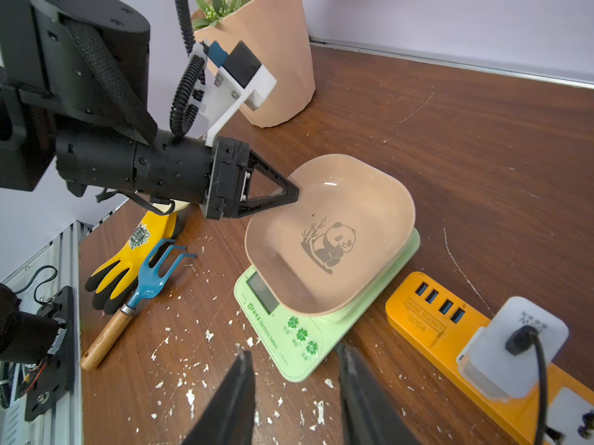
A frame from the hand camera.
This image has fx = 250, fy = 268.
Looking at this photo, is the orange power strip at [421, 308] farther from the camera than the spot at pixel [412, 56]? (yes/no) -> No.
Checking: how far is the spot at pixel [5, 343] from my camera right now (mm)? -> Depth: 343 millimeters.
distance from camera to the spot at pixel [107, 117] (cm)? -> 17.1 centimeters or so.
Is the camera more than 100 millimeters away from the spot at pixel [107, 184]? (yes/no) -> Yes.
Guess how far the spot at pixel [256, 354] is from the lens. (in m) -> Roughly 0.275 meters from the viewpoint.
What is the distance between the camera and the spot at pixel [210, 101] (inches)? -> Maybe 8.6 inches.
